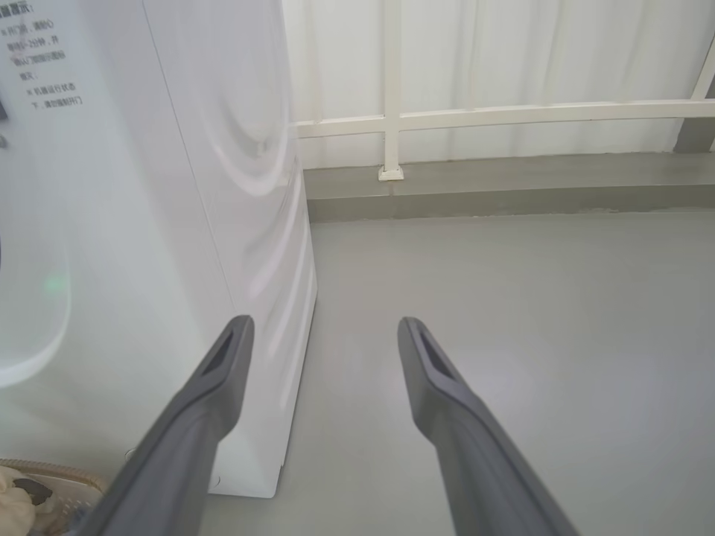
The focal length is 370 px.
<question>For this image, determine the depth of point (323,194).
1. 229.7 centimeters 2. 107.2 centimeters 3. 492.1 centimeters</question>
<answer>2</answer>
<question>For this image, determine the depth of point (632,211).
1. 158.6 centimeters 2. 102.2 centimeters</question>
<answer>2</answer>
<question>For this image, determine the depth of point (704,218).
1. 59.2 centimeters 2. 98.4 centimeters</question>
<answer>2</answer>
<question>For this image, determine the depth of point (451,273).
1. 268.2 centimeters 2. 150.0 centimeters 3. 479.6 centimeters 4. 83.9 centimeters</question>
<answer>4</answer>
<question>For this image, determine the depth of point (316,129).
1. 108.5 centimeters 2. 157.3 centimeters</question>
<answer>1</answer>
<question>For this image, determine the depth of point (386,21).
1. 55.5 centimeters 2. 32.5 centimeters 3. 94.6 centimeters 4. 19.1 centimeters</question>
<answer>3</answer>
